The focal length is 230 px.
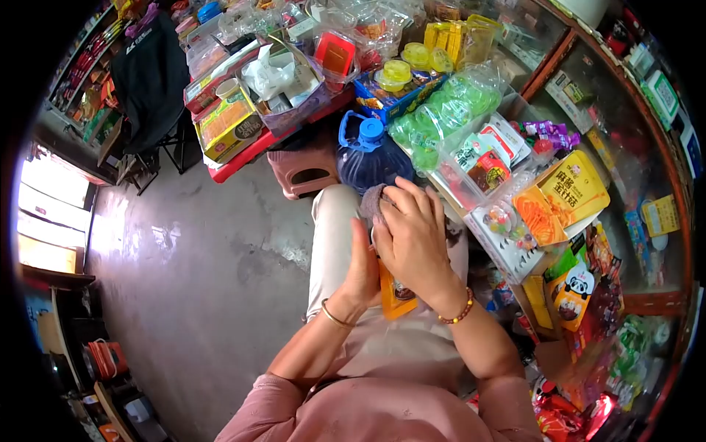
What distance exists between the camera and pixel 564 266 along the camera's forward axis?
39.3 cm

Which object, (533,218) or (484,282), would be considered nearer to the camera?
(533,218)

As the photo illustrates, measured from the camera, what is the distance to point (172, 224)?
101.3cm

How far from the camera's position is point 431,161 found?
0.501 metres

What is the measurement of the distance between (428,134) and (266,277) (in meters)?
0.856

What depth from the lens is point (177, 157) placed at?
1.086 meters

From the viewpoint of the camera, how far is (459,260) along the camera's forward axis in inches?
19.13

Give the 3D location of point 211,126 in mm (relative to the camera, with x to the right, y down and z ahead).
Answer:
(-392, -264, 432)

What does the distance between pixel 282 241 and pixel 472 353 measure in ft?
2.970

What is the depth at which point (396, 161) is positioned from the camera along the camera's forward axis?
593 mm

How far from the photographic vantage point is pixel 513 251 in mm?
422

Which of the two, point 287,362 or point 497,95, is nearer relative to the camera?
point 287,362

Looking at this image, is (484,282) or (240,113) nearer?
(240,113)

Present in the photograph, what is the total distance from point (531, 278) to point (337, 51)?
73.6 centimetres

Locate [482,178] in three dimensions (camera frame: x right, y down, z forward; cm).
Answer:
(25.9, -11.5, 44.5)

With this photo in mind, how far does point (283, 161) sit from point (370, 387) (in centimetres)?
74.0

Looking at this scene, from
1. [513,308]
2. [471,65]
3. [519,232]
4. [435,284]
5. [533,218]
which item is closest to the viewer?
[435,284]

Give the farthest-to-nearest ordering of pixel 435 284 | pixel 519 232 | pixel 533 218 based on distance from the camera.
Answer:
1. pixel 519 232
2. pixel 533 218
3. pixel 435 284

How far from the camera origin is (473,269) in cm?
76.3

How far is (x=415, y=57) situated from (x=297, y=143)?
0.477 metres

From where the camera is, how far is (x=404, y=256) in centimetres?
24.3

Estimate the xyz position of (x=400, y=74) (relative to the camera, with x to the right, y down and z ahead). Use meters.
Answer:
(0.078, -0.347, 0.414)

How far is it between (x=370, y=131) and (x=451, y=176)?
21.6 cm
